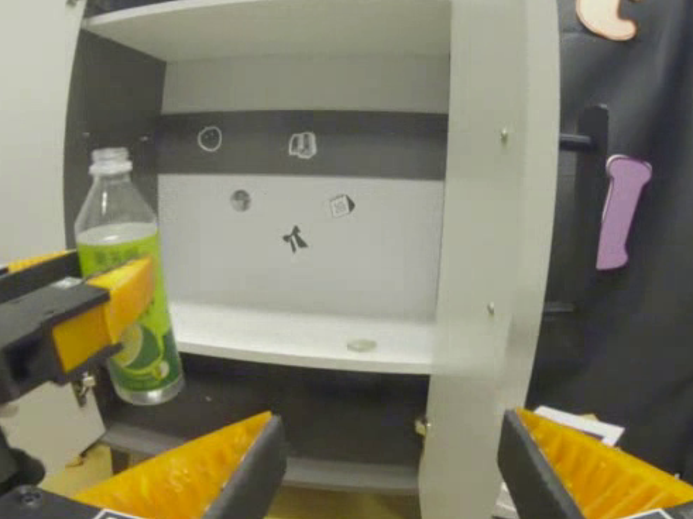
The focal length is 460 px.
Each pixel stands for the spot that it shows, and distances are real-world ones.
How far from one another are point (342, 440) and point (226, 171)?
513 mm

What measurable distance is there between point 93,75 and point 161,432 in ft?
1.958

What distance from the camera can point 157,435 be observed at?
0.604 metres

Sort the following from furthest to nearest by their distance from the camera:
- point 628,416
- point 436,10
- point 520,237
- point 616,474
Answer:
1. point 628,416
2. point 436,10
3. point 520,237
4. point 616,474

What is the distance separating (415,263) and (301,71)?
1.267 feet

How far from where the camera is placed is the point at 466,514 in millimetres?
240

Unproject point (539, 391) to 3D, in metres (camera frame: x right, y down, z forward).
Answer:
(0.466, 0.372, 0.988)

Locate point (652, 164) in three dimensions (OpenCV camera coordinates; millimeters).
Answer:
(674, -236, 811)

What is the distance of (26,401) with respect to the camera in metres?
0.406

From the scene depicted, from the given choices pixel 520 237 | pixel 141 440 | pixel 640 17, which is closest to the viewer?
pixel 520 237

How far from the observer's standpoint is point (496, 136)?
0.225 m

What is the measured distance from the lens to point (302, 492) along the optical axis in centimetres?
65.7

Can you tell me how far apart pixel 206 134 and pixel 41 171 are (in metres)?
0.309

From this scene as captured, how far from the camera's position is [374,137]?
655 mm

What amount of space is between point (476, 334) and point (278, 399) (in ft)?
1.815

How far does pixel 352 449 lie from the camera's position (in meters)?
0.621

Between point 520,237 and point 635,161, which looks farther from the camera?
point 635,161

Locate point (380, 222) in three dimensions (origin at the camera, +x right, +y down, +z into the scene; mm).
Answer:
(51, -64, 682)

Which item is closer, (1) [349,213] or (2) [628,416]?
(1) [349,213]

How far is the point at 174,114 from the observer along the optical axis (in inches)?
27.23

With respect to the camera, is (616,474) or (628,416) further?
(628,416)

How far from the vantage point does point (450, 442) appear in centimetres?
32.3

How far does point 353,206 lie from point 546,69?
20.76 inches
